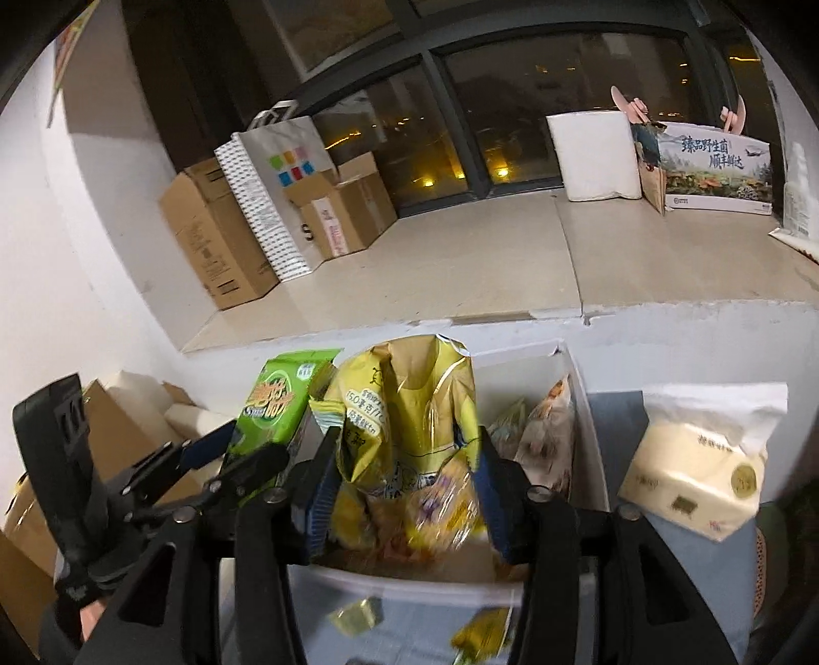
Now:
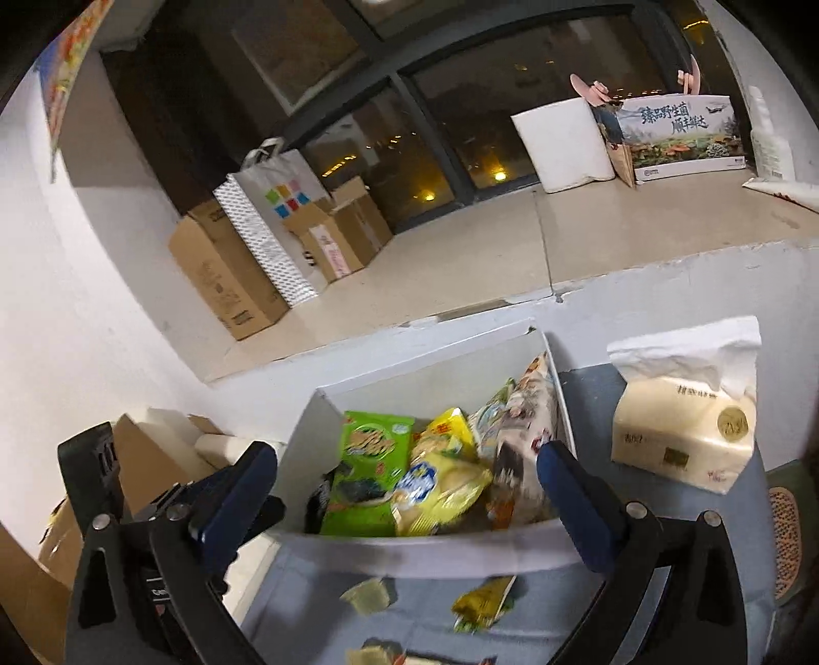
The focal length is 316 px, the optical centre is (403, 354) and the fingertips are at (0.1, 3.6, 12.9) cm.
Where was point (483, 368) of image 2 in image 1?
[497, 381]
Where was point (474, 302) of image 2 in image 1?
[495, 310]
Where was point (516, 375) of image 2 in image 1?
[532, 394]
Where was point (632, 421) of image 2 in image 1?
[650, 465]
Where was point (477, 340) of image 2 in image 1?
[498, 355]
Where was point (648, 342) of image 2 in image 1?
[684, 392]
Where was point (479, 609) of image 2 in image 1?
[480, 645]
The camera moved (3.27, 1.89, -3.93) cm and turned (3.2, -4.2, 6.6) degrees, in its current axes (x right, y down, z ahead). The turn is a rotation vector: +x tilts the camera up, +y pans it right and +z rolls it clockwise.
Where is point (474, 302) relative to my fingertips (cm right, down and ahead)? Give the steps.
In image 1: (495, 310)
Lens distortion: small
With the camera's turn undone = (495, 310) rotated by (-3.2, 4.2, -6.6) degrees = (515, 315)
Disparity in x = 515 - 474 = 41 px
Pixels from centre = 515 - 403 = 112 px
Depth = (focal length * move right - pixels from centre * move ahead) / disparity = (316 * 3.27 - 112 * (-3.93)) / 41 = (1033.32 - (-440.16)) / 41 = 1473.48 / 41 = 35.9 cm
Right of the camera: about 8.3 cm
Down from the camera: about -6.0 cm
From the fingertips = (right, down, depth) - fingertips = (8.3, -6.0, 35.9) - (0.1, 3.6, 12.9) = (8.2, -9.6, 23.0) cm
Between the fingers? no
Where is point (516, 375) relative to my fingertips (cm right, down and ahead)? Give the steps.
In image 1: (532, 394)
Lens distortion: small
With the camera's turn undone = (532, 394) rotated by (-3.2, 4.2, -6.6) degrees = (566, 397)
Disparity in x = 566 - 516 = 50 px
Pixels from centre = 566 - 403 = 163 px
Depth = (focal length * move right - pixels from centre * move ahead) / disparity = (316 * 3.27 - 163 * (-3.93)) / 50 = (1033.32 - (-640.59)) / 50 = 1673.91 / 50 = 33.5 cm
Right of the camera: about 12.5 cm
Down from the camera: about 2.3 cm
From the fingertips = (right, down, depth) - fingertips = (12.5, 2.3, 33.5) - (0.1, 3.6, 12.9) = (12.4, -1.3, 20.6) cm
Between the fingers? no
